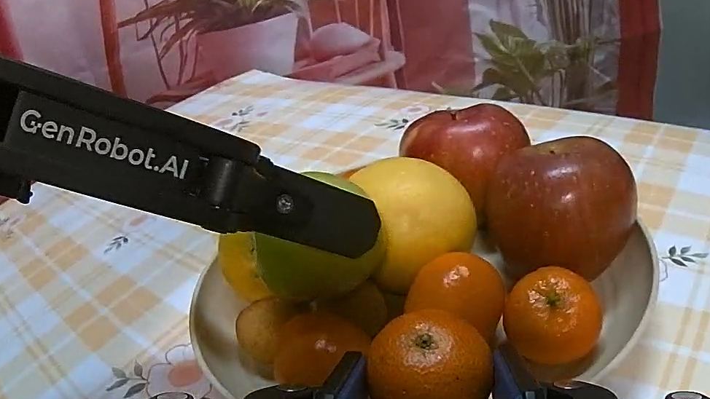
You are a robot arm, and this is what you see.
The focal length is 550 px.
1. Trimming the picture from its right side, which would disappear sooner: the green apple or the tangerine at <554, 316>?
the tangerine
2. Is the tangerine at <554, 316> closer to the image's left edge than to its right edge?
no
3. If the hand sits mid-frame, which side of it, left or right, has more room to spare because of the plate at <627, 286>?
left
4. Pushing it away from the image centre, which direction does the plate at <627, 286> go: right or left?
right
